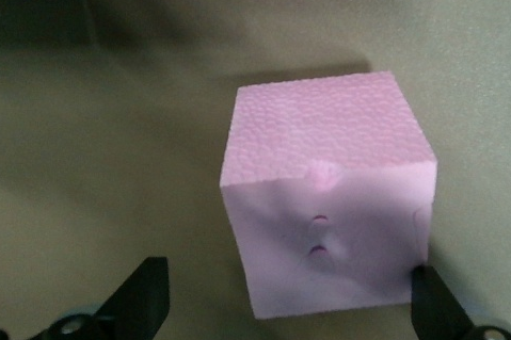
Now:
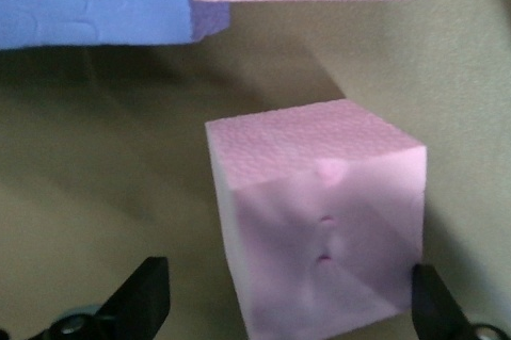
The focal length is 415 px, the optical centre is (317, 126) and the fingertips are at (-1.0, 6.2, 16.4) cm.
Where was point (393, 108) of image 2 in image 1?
[403, 64]
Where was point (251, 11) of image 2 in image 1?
out of view
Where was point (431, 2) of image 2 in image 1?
out of view
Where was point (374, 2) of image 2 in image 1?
out of view
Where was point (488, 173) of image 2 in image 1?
[502, 130]
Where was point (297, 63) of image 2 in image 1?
[305, 19]
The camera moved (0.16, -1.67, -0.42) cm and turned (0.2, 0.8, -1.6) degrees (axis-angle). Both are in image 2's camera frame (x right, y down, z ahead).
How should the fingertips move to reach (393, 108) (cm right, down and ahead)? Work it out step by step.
Match in image 1: (403, 64)
Lens distortion: small
Corrected for the turn = (403, 64) rotated by (-0.2, -0.8, 1.6) degrees = (399, 68)
Parallax in y = 68 − 108 = -40 px
Pixels from centre = 68 − 126 = -58 px
Depth = (focal length × move down − pixels from centre × move ahead) / parallax = (415 × (-1.67) − (-58) × (-0.42)) / (-40) = (-693.05 − 24.36) / (-40) = -717.41 / (-40) = 17.9 cm
Right of the camera = (x − centre x) × depth / focal length = (393 − 317) × 17.9 / 415 = 3.3 cm
Down from the camera = (y − centre y) × depth / focal length = (108 − 126) × 17.9 / 415 = -0.8 cm
From the fingertips = (right, down, depth) − fingertips = (3.3, -0.8, 17.9) − (-1.0, 6.2, 16.4) = (4.3, -7.0, 1.5) cm
Between the fingers? no
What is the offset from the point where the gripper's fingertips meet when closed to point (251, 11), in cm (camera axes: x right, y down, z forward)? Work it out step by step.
Match in image 1: out of view, so can't triangulate
Depth by eye ≈ 16.4 cm
Right of the camera = (x − centre x) × depth / focal length = (251 − 317) × 16.4 / 415 = -2.6 cm
Down from the camera = (y − centre y) × depth / focal length = (11 − 126) × 16.4 / 415 = -4.5 cm
From the fingertips = (right, down, depth) − fingertips = (-2.6, -4.5, 16.4) − (-1.0, 6.2, 16.4) = (-1.6, -10.7, 0.0) cm
Between the fingers? no
